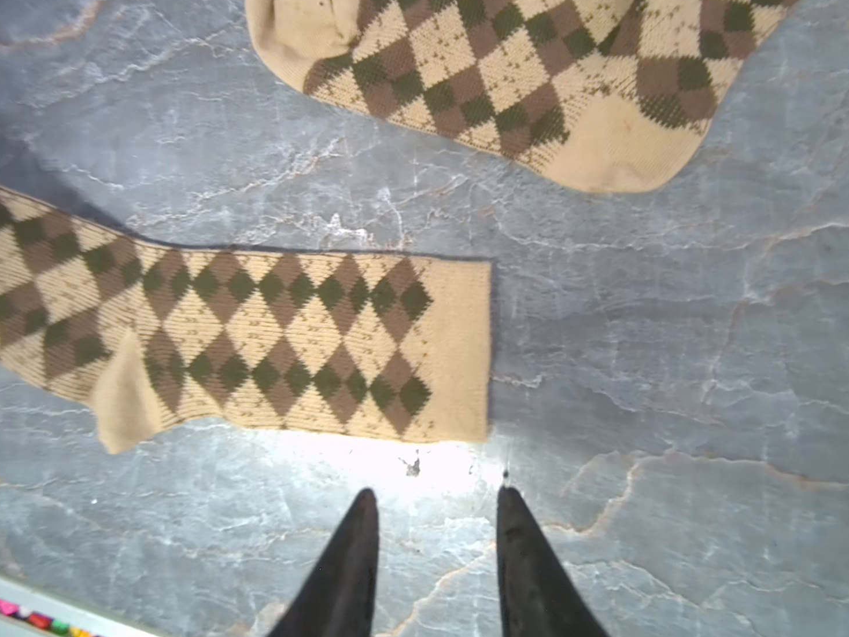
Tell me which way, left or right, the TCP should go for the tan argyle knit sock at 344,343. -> Left
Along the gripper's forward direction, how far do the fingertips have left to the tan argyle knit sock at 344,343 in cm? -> 8 cm
